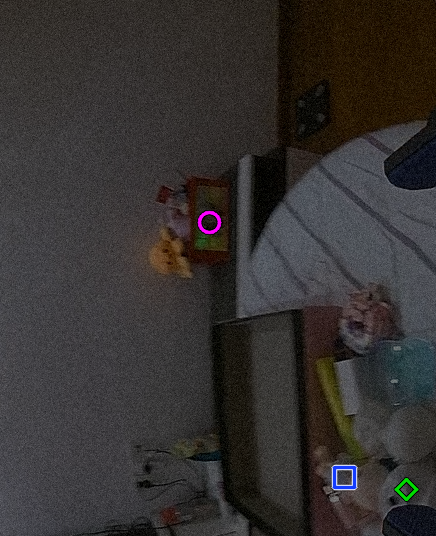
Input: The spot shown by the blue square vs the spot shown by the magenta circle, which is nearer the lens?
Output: Pretty sure it's the spot shown by the blue square.
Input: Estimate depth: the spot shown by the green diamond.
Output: It's about 0.21 metres away.
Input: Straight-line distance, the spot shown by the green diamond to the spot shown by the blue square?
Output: About 0.07 metres, straight-line.
